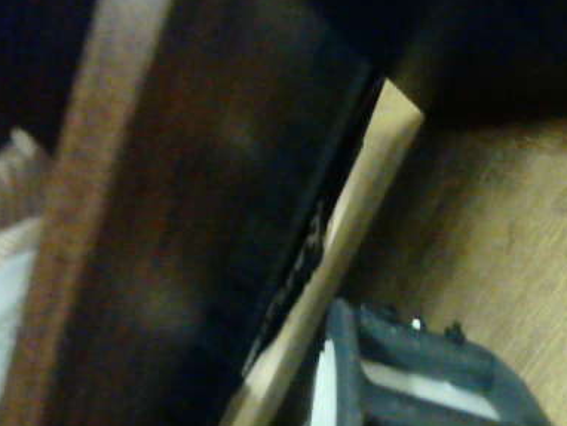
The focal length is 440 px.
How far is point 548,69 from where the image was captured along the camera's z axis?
15.0cm

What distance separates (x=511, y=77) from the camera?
7.00 inches

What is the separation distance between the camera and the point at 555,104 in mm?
169

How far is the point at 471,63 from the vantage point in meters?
0.191
